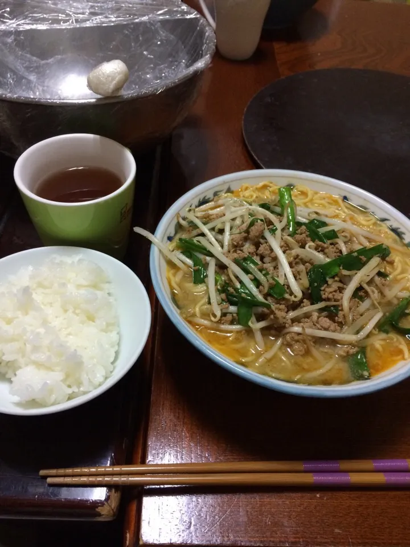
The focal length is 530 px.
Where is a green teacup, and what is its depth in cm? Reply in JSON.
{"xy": [82, 215], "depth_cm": 34.2}
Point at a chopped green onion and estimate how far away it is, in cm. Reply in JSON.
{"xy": [344, 263], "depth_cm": 35.7}
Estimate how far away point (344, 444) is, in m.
0.315
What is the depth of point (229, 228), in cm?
38.3
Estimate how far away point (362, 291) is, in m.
0.358
